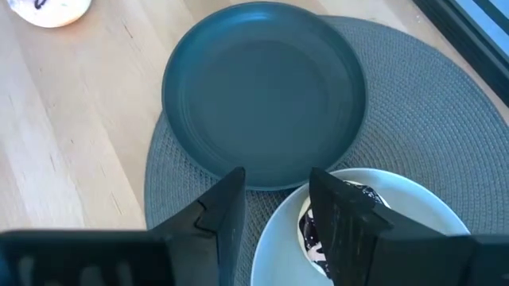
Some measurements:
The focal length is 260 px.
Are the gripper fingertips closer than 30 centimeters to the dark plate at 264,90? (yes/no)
yes

